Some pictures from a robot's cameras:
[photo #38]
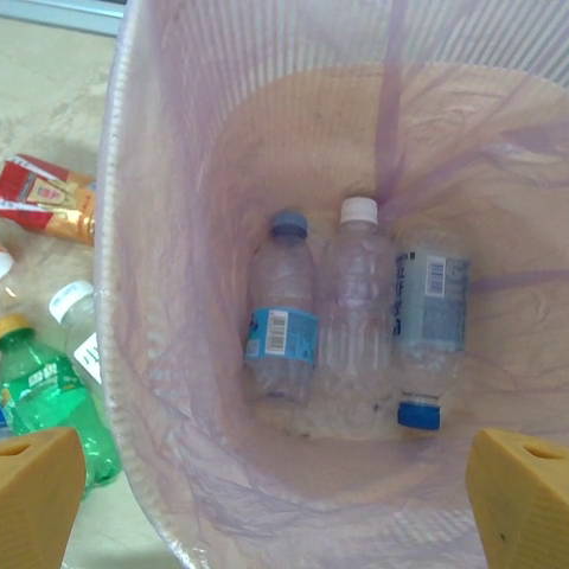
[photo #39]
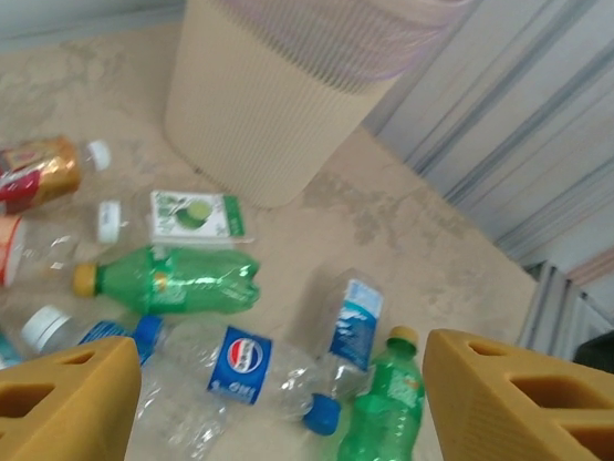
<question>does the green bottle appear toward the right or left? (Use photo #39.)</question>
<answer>Left</answer>
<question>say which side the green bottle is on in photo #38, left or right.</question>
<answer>Left</answer>
